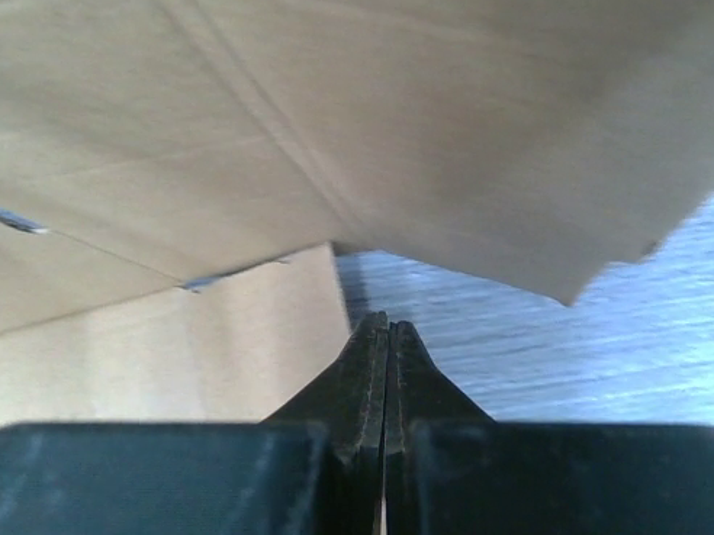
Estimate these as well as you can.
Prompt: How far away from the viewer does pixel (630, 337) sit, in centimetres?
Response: 16.5 centimetres

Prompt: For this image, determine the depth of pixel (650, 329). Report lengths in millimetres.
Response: 164 millimetres

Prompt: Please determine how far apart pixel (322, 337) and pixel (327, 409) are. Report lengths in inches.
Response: 3.4 inches

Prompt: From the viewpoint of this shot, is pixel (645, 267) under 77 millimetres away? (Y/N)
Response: N

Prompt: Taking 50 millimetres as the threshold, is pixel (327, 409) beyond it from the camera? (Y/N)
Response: Y

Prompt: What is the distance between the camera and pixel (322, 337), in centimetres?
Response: 17.4 centimetres

